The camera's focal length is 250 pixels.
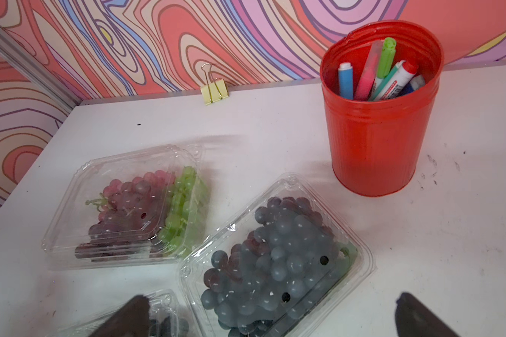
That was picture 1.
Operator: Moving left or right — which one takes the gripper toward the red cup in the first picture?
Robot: Right
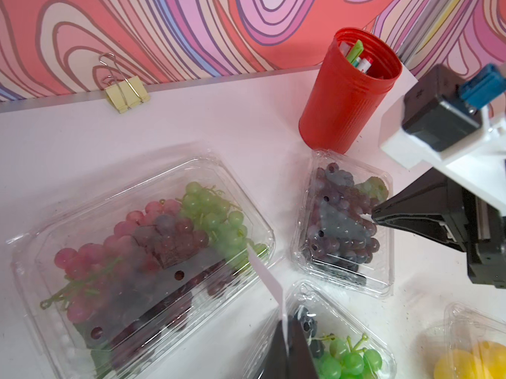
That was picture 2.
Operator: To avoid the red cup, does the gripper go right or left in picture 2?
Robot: Left
